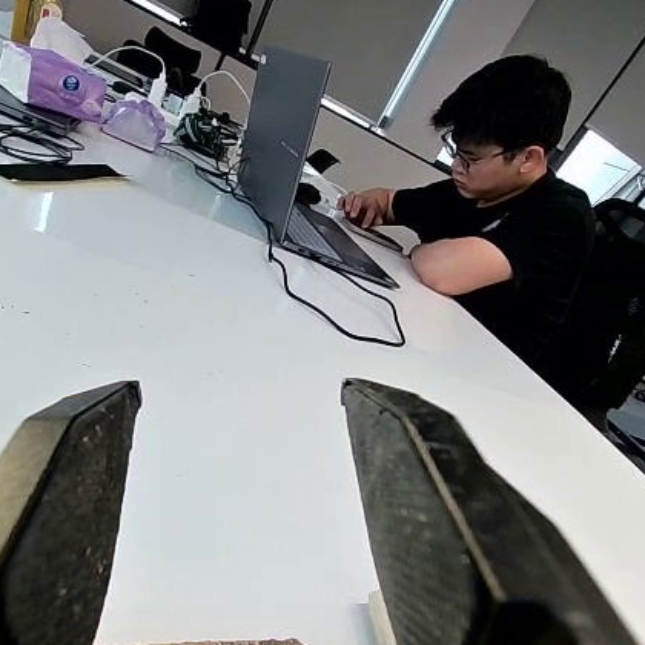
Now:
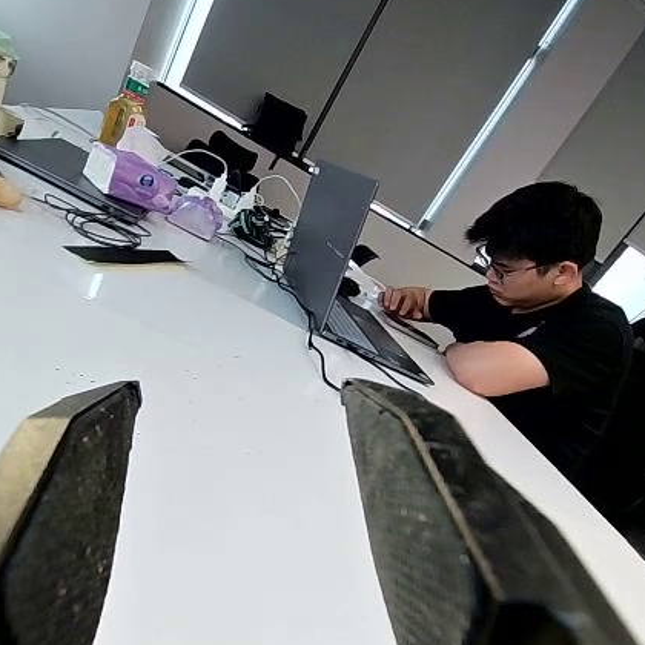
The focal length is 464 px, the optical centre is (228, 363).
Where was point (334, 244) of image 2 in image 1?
[287, 143]
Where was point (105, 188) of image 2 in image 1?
[23, 96]
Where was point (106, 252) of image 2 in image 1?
[33, 169]
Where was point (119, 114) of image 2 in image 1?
[29, 6]
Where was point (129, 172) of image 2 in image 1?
[49, 75]
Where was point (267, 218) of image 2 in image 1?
[216, 123]
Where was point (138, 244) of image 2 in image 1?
[70, 159]
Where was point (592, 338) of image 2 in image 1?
[554, 225]
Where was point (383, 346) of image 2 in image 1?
[347, 253]
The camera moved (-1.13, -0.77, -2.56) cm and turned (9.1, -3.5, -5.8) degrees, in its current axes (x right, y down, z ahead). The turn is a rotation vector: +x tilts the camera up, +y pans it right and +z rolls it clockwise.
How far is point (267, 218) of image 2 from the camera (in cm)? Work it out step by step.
In image 1: (216, 123)
Lens distortion: small
With the camera's turn undone = (216, 123) rotated by (-9.1, 3.5, 5.8) degrees = (263, 211)
Parallax in y = 211 - 218 = -7 px, too small to triangulate
Depth ≈ 112.3 cm
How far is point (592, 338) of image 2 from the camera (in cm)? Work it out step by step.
In image 1: (554, 225)
Lens distortion: small
With the camera's turn undone = (554, 225) rotated by (-9.1, 3.5, 5.8) degrees = (597, 333)
Parallax in x = 597 - 592 = 5 px, too small to triangulate
Depth ≈ 89.8 cm
